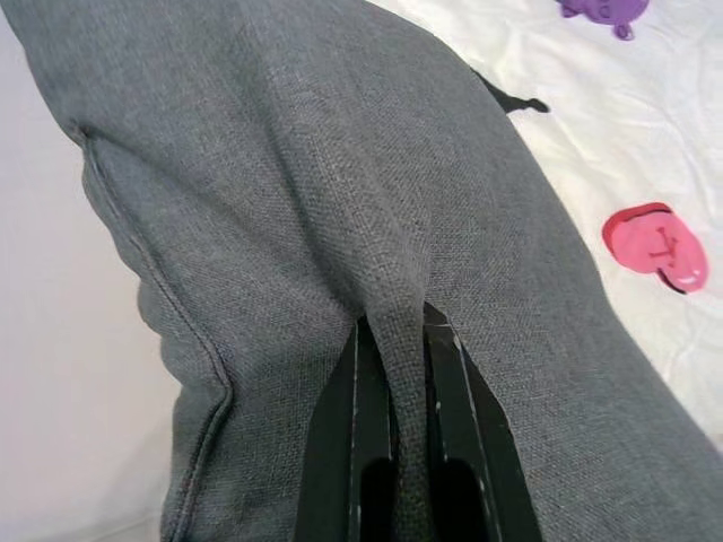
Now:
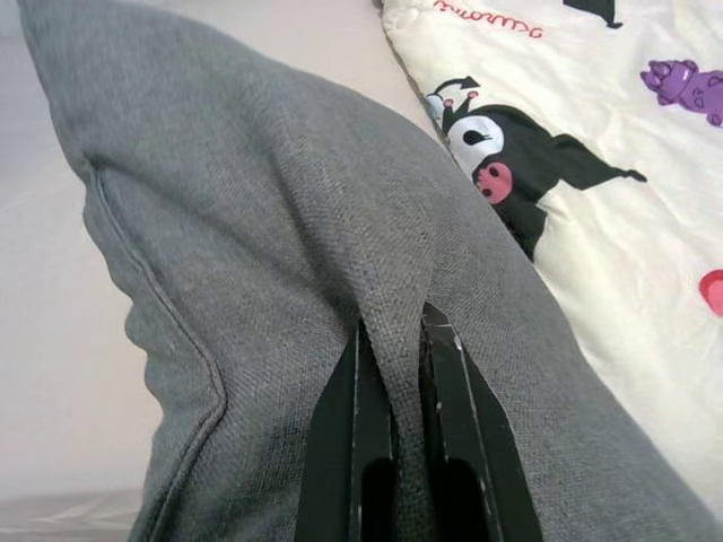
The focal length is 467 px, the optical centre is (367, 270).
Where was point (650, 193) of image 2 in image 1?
[552, 125]
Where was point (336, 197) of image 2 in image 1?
moved
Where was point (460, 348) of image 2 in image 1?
on the gripper
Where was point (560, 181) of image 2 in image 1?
hidden
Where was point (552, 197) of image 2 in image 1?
hidden
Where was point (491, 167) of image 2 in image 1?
hidden
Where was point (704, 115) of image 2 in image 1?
[610, 27]
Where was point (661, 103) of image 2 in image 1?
[565, 15]
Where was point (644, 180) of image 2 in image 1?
[546, 110]
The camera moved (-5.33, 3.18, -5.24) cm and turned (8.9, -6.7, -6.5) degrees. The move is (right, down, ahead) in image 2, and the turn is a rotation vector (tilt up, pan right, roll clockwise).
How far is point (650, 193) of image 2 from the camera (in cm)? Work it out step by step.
Match in image 1: (552, 125)
Lens distortion: small
Corrected for the turn = (552, 125) rotated by (-8.9, 6.7, 6.5) degrees = (623, 221)
Shift in y = 221 - 193 = 28 px
Pixels from centre = 221 - 270 = -49 px
Depth = (focal length * move down - pixels from centre * move ahead) / shift = (467 * 3.18 - (-49) * (-5.24)) / 28 = (1485.06 - 256.76) / 28 = 1228.3 / 28 = 43.9 cm
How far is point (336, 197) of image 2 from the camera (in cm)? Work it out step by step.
Match in image 1: it moved, so can't triangulate
Estimated depth ~ 11.4 cm
